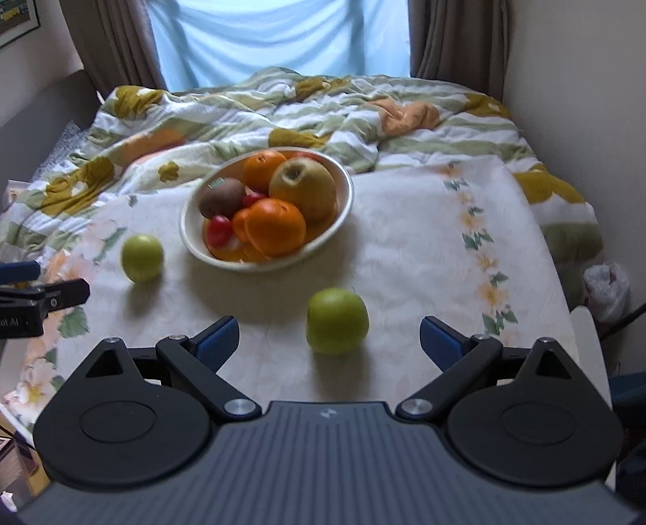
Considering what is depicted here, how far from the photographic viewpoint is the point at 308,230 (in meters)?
0.315

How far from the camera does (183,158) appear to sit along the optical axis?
2.446 ft

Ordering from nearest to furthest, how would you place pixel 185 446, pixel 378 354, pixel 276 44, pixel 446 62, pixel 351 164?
1. pixel 185 446
2. pixel 378 354
3. pixel 351 164
4. pixel 446 62
5. pixel 276 44

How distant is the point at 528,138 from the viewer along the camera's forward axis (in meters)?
0.920

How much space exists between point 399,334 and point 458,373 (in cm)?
17.9

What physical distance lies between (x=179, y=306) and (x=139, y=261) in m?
0.065

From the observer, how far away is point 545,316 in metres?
0.223

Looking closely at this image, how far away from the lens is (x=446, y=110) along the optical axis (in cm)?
84.8

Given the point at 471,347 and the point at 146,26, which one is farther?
the point at 146,26

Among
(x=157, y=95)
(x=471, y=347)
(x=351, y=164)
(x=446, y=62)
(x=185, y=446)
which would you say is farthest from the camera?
(x=446, y=62)

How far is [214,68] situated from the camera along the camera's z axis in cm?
131.4

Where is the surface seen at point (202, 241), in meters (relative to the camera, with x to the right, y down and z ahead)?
(-0.139, -0.007, 0.315)

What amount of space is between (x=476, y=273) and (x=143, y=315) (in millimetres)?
346

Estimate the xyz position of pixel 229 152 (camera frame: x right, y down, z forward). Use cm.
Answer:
(-26.2, -25.7, 75.4)

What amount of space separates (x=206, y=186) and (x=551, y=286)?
16.17 inches

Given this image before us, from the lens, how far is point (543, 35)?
625 millimetres

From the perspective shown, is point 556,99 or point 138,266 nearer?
point 138,266

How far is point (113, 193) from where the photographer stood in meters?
0.777

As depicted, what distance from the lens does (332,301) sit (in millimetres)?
216

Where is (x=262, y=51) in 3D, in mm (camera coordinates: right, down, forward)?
(-324, -986, 1251)

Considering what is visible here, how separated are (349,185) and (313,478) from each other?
30.1cm

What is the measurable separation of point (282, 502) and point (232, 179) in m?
0.339

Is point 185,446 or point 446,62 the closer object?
point 185,446
